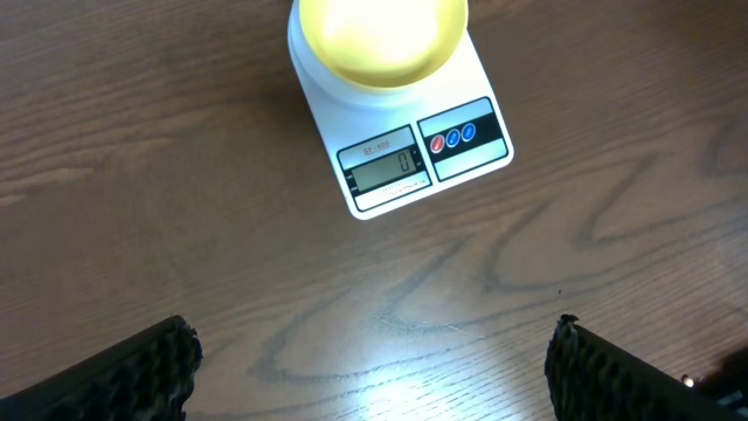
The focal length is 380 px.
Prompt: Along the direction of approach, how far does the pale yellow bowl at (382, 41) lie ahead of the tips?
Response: Approximately 10.4 inches.

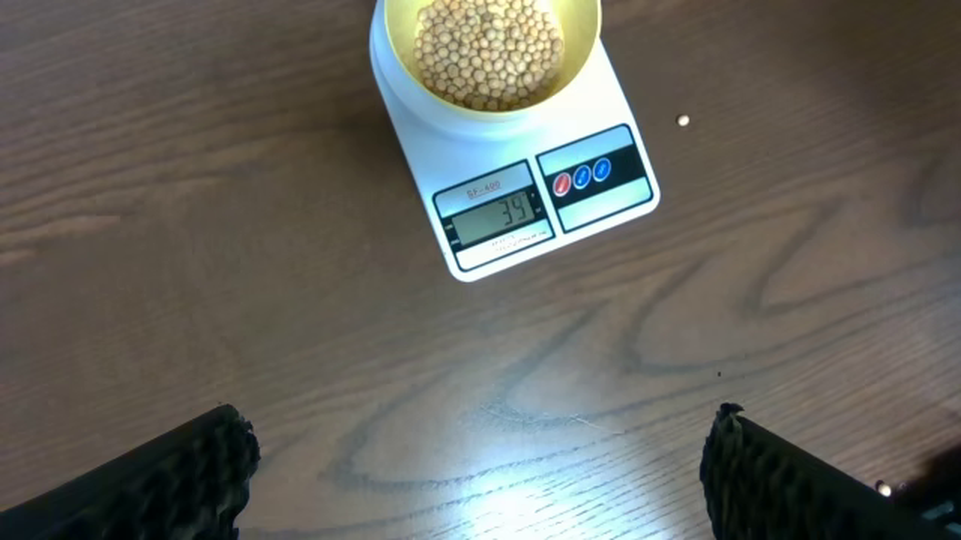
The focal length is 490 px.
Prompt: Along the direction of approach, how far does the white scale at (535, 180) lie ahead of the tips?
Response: Approximately 9.6 inches.

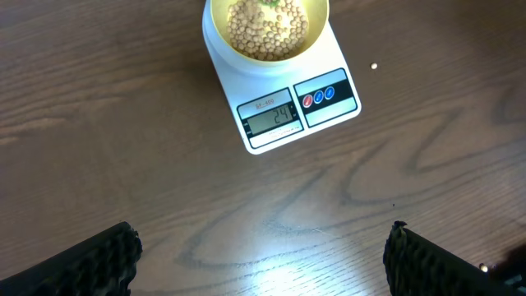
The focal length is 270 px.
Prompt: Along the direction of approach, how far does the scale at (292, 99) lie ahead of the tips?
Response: Approximately 9.6 inches.

